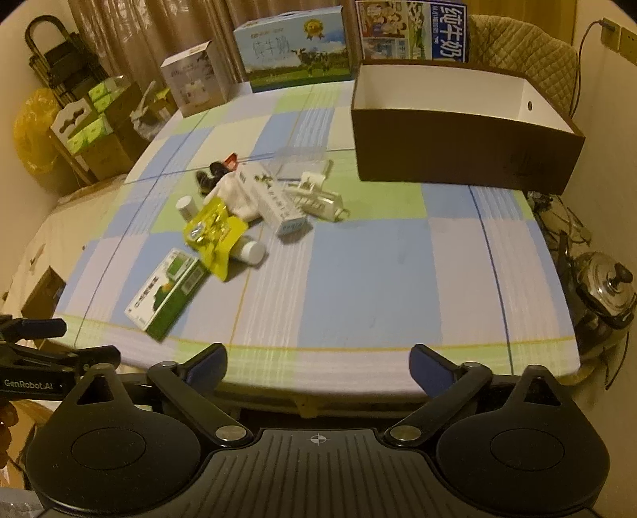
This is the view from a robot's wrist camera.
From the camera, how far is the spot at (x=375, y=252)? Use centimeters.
34.8 cm
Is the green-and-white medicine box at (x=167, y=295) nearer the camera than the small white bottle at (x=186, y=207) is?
yep
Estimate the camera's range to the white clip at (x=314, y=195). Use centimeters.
37.0 cm
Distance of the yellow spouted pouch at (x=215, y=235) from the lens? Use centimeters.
36.0 cm
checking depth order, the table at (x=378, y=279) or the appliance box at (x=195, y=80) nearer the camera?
the table
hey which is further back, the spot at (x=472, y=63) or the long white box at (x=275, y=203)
the spot at (x=472, y=63)
